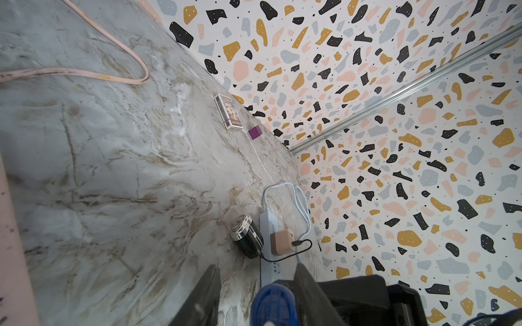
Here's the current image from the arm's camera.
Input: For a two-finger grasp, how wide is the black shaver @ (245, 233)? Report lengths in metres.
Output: approx. 0.049m
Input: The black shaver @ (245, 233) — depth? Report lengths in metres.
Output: approx. 0.324m
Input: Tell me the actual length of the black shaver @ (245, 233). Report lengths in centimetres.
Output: approx. 7.4cm
